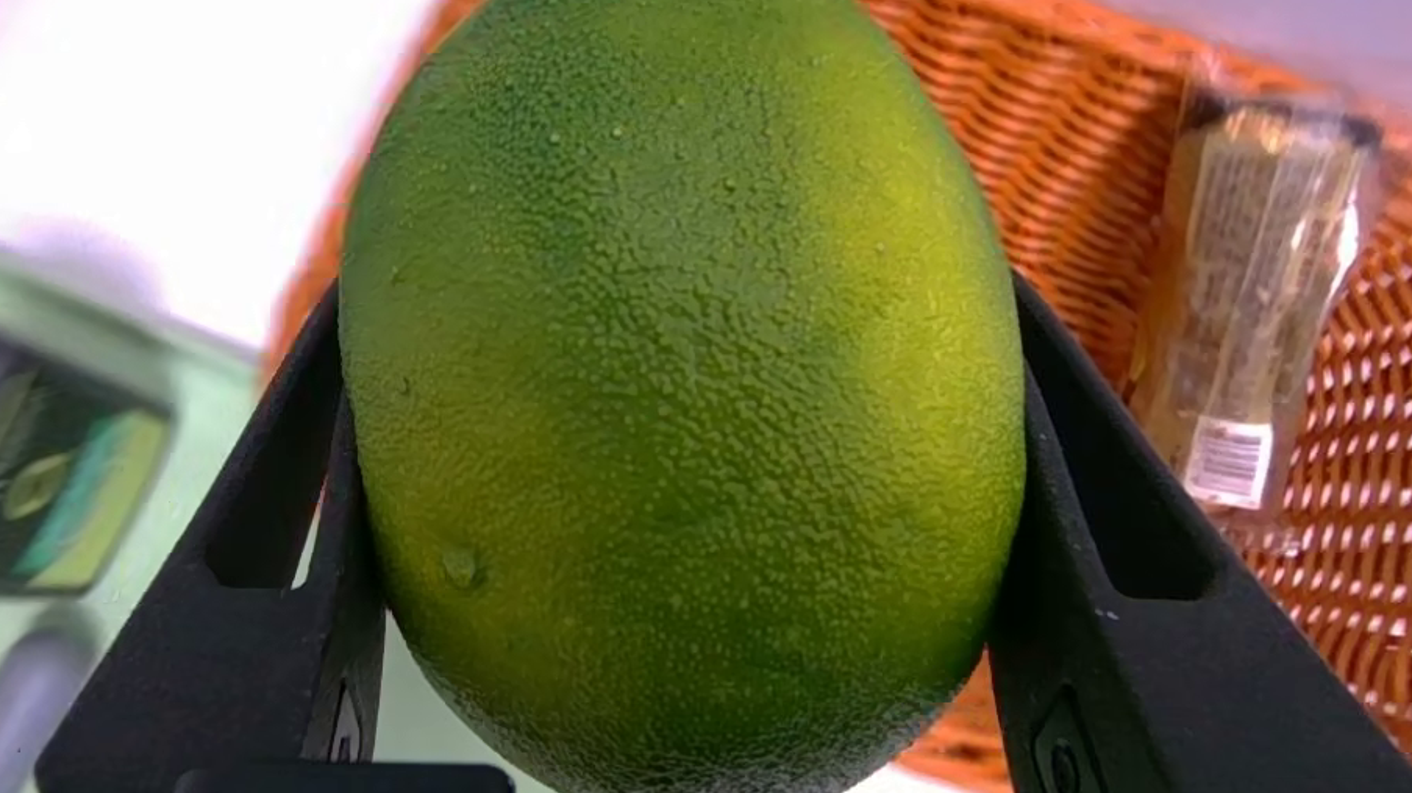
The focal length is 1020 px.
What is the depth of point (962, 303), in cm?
8.7
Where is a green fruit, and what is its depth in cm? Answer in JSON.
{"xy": [684, 341], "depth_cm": 7.9}
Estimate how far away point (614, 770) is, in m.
0.09
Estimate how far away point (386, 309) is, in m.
0.09
